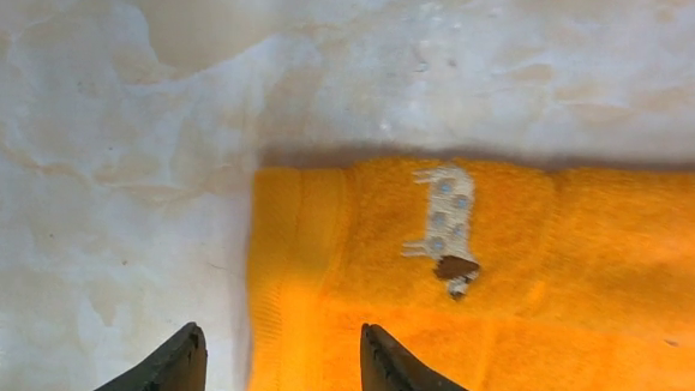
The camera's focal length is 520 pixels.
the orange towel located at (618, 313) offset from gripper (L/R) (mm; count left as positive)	-122
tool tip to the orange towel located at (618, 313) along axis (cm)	2.7
